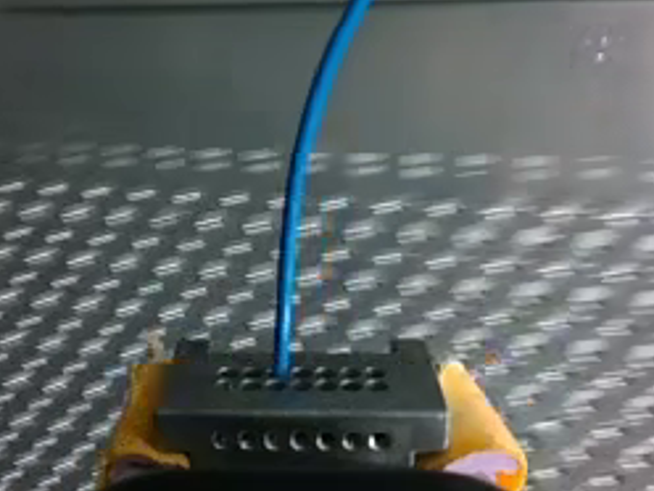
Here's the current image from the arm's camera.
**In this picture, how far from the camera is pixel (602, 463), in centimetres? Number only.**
30.0

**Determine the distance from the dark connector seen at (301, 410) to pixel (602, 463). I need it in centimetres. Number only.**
22.5

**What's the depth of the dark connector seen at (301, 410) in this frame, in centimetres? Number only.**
11.0

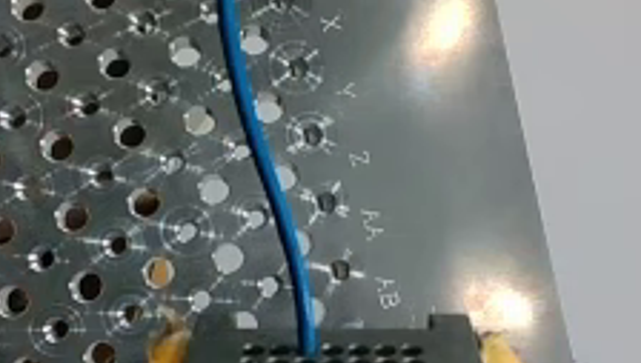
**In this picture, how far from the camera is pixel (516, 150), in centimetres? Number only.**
25.5

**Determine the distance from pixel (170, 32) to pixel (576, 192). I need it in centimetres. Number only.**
13.1

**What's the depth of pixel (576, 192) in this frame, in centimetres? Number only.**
26.8

